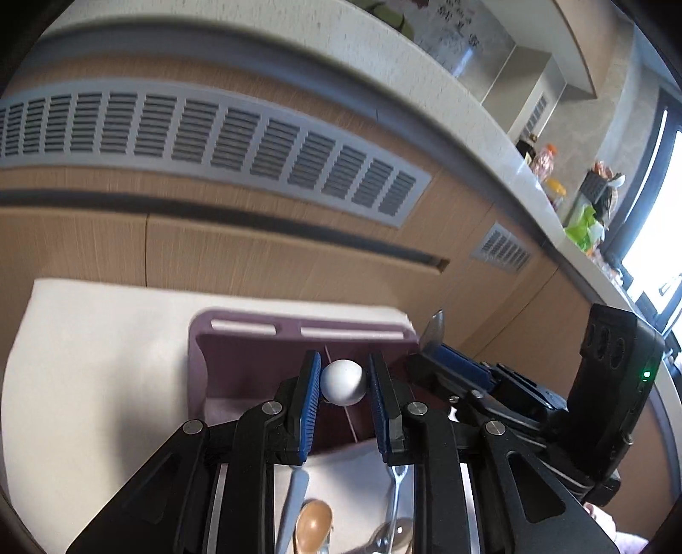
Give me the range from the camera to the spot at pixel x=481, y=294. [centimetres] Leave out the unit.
57.1

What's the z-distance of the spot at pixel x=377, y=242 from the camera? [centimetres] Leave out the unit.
34.8

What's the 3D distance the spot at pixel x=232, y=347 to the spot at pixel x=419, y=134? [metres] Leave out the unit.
0.270

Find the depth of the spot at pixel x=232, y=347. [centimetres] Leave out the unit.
15.6

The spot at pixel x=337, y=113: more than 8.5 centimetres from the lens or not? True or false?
True

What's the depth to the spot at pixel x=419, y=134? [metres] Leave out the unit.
0.241

